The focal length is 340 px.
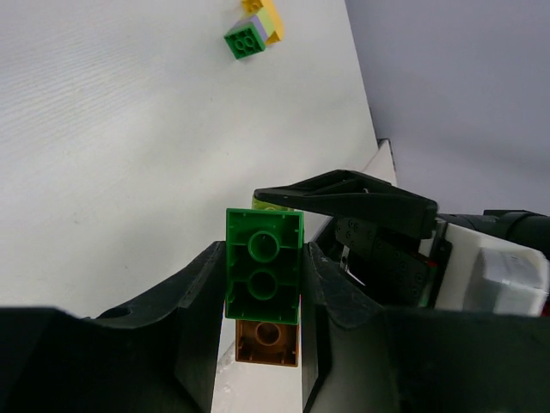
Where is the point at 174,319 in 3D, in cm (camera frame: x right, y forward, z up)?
(-2.1, 7.2, -2.3)

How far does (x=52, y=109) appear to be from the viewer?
279mm

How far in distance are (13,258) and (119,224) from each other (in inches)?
3.51

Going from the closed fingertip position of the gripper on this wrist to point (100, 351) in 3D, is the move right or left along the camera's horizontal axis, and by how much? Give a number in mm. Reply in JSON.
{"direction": "left", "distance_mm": 19}

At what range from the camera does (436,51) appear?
62.5 centimetres

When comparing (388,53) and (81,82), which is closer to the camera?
(81,82)

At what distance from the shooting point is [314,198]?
0.755 feet

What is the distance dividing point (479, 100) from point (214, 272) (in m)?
0.708

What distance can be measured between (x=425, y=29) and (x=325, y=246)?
440 millimetres

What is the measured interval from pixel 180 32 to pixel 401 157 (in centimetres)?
61.4

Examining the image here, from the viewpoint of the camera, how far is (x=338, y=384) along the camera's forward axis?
6.4 centimetres

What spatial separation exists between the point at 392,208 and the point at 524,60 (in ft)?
1.854

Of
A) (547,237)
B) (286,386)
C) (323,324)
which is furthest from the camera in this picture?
(286,386)

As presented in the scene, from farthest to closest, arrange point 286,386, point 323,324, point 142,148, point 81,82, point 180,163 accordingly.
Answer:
point 286,386, point 180,163, point 142,148, point 81,82, point 323,324

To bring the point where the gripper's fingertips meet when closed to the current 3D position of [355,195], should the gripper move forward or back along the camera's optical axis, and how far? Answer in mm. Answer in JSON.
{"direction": "forward", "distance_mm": 69}

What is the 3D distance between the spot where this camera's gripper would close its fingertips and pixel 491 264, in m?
0.114

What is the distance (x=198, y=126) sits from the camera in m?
0.391

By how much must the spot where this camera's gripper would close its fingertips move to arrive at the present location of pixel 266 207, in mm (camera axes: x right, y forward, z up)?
(2, 101, 20)

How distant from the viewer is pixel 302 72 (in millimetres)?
531

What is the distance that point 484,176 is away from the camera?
72.4 cm

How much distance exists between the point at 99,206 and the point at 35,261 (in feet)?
0.227

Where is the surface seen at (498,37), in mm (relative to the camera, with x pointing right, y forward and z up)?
(385, 562, 295)

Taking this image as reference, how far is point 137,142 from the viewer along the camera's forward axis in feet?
1.105

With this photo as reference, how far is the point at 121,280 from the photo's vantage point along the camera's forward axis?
0.336 meters

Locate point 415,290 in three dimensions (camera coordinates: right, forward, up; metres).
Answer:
(0.090, 0.208, -0.049)

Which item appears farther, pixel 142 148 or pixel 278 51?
pixel 278 51
